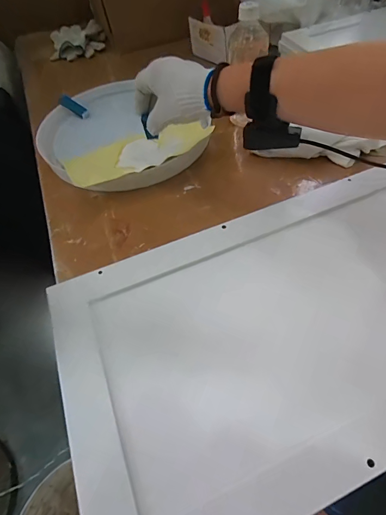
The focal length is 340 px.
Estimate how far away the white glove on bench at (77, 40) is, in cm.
89.3
